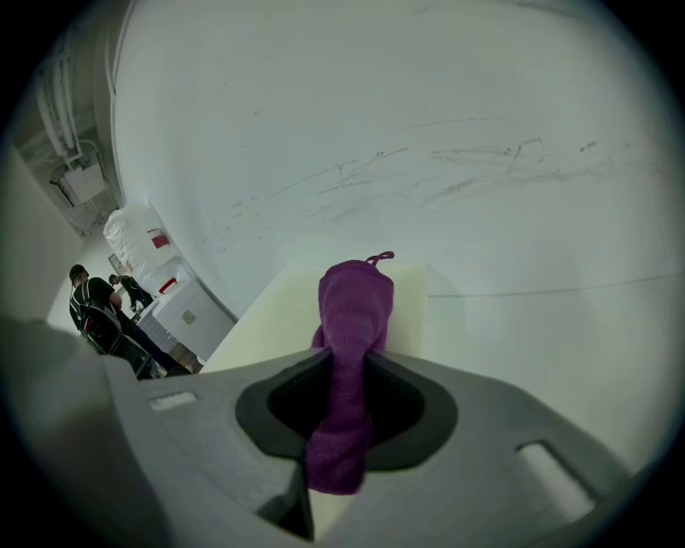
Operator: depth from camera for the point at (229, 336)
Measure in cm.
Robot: Roughly 19.1 cm.
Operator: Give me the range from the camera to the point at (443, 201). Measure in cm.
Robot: About 13.3 cm.
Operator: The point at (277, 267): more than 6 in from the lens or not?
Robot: yes
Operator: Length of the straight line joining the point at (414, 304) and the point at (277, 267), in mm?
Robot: Estimated: 255 mm.
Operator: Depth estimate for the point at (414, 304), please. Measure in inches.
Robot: I'd say 5.9 in.
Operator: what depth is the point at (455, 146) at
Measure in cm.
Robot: Its depth is about 9.9 cm.
